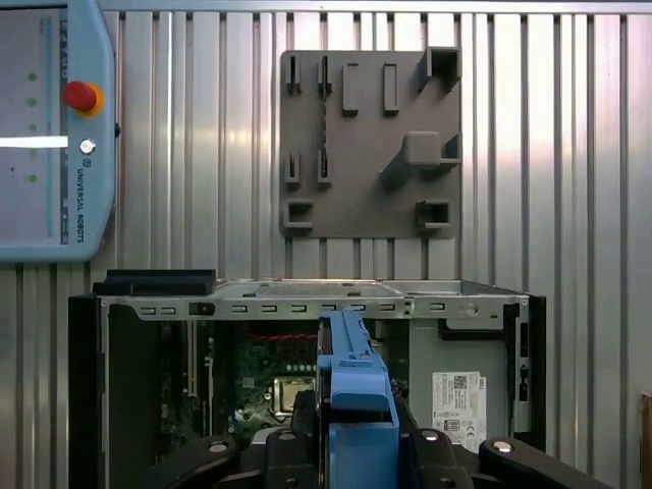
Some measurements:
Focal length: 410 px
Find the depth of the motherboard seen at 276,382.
From where the picture was taken, the motherboard seen at 276,382 is about 45 cm away.

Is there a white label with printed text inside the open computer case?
Yes, a white printed label is stuck inside the case on the right.

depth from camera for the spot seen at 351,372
Measured from the camera, the spot seen at 351,372 is 13 cm away.

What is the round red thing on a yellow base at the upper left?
An emergency stop button.

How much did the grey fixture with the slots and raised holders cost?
The photo can't show what it cost.

